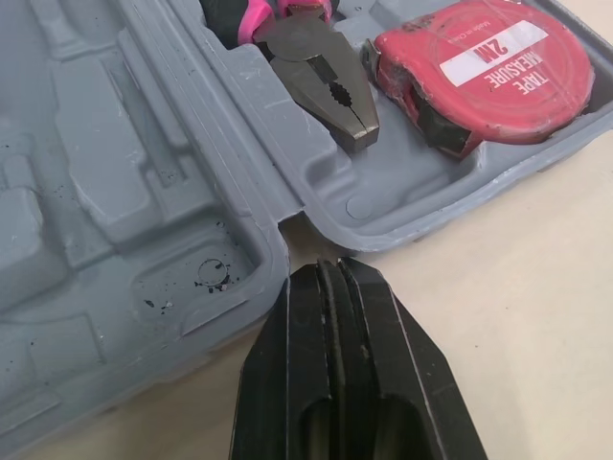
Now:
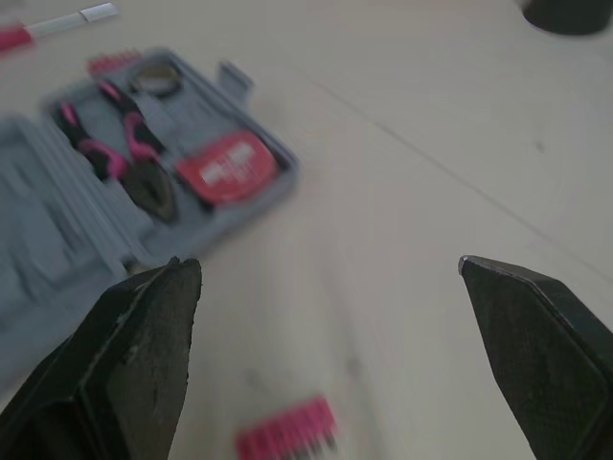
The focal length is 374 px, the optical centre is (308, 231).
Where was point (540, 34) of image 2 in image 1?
out of view
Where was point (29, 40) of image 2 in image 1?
out of view
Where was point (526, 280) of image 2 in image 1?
on the gripper
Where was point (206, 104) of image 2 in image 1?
out of view
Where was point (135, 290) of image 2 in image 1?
on the gripper
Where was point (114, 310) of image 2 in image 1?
on the gripper
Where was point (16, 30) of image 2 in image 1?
out of view
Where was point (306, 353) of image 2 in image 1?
out of view
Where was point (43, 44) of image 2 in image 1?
out of view
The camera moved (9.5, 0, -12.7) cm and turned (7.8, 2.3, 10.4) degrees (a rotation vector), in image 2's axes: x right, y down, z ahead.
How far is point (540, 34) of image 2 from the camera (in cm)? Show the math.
Same point in image 1: out of view, so can't triangulate
Estimated depth ≈ 35.7 cm
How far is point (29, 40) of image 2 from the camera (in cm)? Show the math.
Same point in image 1: out of view, so can't triangulate
Estimated depth ≈ 39.5 cm
